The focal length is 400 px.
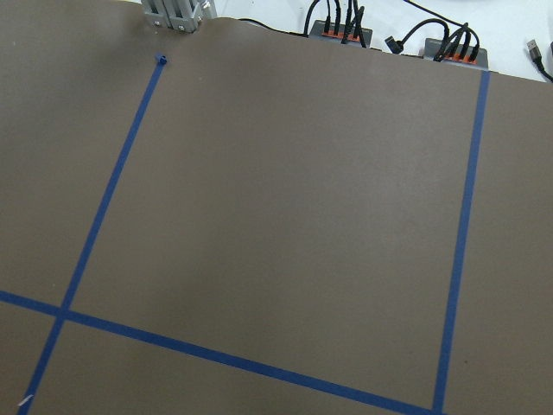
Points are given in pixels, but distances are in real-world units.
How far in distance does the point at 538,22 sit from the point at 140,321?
71.1 centimetres

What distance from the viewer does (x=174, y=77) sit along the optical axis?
505 millimetres

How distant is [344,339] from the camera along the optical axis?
40.4 centimetres

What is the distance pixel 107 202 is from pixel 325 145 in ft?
0.854

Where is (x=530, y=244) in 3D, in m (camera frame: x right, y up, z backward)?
(0.271, -0.041, -0.426)

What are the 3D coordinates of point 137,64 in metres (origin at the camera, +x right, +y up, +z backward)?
(-0.180, 0.182, -0.513)

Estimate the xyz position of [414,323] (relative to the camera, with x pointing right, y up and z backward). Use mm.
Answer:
(139, -120, -406)

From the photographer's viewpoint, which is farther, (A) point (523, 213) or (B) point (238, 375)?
(A) point (523, 213)

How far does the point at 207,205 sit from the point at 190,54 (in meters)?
0.207

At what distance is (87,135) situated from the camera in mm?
486

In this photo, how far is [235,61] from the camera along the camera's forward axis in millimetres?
509

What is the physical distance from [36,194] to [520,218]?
54.7cm

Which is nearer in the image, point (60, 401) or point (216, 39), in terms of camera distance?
point (60, 401)

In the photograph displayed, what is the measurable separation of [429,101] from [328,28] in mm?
211

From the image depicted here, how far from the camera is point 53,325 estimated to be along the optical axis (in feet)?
1.375

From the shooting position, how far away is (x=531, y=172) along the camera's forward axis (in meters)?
0.450

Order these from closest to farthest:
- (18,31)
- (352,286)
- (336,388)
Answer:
1. (336,388)
2. (352,286)
3. (18,31)

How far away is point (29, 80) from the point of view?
1.682 ft

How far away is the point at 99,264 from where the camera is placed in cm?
43.7

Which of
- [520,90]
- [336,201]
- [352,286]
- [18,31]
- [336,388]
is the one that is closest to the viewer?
[336,388]

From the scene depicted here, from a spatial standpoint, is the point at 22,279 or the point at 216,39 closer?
the point at 22,279

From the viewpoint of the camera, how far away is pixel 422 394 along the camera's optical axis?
38.6 cm

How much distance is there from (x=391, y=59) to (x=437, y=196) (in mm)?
186
